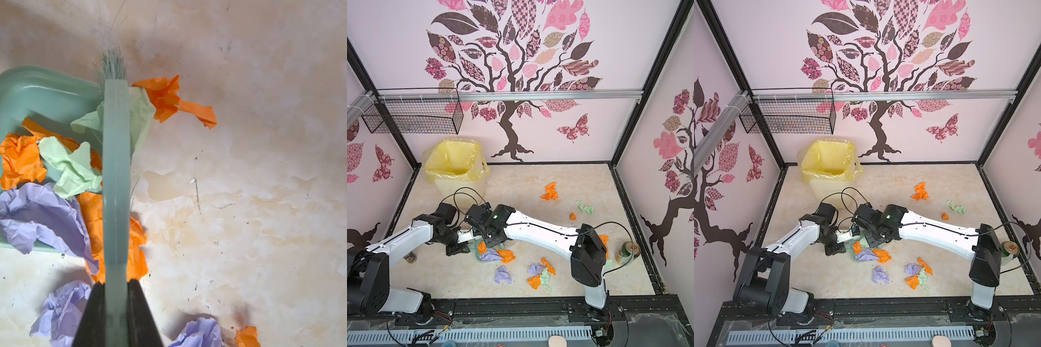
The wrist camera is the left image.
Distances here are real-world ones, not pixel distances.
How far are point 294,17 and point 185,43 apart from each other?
0.110 metres

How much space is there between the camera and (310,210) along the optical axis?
11.39 inches

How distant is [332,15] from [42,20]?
0.277 m

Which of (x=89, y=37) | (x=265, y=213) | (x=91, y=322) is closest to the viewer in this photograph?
(x=91, y=322)

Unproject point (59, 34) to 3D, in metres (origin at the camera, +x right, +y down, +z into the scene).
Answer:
(-0.103, -0.117, 0.189)

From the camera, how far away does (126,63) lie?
211 mm

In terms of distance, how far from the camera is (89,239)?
20.1 cm

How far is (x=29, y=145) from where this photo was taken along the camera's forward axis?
176 mm

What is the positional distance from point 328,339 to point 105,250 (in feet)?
1.097

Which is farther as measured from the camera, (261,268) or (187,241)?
(261,268)

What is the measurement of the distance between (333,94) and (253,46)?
9.5 centimetres

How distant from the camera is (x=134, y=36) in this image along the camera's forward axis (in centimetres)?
21.1

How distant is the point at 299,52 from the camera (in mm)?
261

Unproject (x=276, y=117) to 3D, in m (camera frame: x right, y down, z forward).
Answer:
(0.096, -0.053, 0.264)

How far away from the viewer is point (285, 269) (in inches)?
11.46

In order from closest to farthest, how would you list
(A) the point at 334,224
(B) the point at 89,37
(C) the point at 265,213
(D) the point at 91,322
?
(D) the point at 91,322 → (B) the point at 89,37 → (C) the point at 265,213 → (A) the point at 334,224

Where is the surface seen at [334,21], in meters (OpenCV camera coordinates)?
(0.150, -0.140, 0.268)

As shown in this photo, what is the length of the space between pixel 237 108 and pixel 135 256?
16.7cm

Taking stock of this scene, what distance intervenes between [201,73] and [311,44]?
11.2cm

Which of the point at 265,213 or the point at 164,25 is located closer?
the point at 164,25

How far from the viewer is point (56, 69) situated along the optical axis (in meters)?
0.193

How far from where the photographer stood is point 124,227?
0.259 ft
